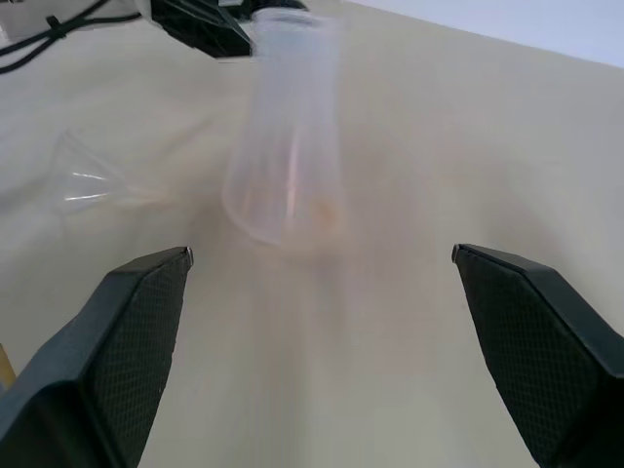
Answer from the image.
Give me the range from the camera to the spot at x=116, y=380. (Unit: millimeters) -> 61 millimeters
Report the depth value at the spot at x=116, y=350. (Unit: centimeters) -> 6.1 centimeters
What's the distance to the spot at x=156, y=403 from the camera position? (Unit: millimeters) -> 76 millimeters
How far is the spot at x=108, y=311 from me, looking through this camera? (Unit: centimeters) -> 6.3 centimeters
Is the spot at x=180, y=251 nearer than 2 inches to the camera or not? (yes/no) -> no
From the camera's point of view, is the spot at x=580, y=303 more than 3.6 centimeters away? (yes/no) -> yes
